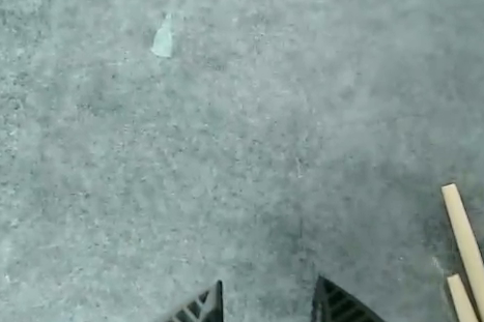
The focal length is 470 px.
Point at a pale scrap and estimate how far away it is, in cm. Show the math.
Position in the image: (165, 35)
Edges: (161, 21), (161, 57)
Size in the image = 57 − 21 = 36 px
Physical size ≈ 1.3 cm
Distance = focal length × physical size / size in the image = 470 × 1.3 / 36 = 17.0 cm
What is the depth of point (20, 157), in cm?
17.3
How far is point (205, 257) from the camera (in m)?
0.17
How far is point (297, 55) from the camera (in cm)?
16.7
